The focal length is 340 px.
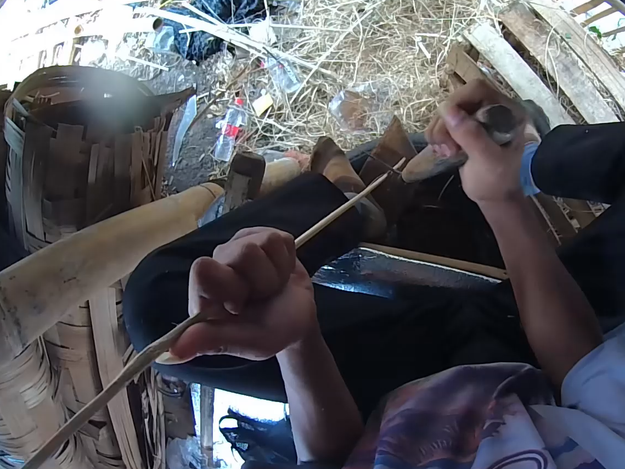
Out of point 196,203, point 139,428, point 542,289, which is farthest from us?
point 139,428

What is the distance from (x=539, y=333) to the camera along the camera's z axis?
26.9 centimetres

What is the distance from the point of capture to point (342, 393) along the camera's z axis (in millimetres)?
298

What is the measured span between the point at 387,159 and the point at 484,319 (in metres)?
0.361

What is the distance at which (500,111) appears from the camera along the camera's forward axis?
0.195 m

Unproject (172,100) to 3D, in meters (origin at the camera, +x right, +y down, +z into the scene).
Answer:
(-0.296, -0.263, 0.605)

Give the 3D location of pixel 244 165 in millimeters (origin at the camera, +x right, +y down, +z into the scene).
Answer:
(-118, -116, 557)

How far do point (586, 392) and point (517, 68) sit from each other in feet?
2.232

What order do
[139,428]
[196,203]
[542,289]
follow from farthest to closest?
[139,428] → [196,203] → [542,289]

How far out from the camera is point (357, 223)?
1.811 ft

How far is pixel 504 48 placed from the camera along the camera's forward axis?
58.3 cm

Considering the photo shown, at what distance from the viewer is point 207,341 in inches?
6.42

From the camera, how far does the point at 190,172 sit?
1.242 meters

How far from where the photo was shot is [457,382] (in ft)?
0.943

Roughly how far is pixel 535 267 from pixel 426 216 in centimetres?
50.5

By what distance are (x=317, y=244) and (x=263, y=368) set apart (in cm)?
24.1

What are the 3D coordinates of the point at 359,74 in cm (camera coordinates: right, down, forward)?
(12.1, -48.8, 93.9)

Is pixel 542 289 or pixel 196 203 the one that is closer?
pixel 542 289

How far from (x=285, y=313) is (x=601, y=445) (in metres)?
0.262

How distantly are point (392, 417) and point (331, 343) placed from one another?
11.4 cm

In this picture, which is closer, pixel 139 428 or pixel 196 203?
pixel 196 203

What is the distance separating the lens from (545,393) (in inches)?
10.83
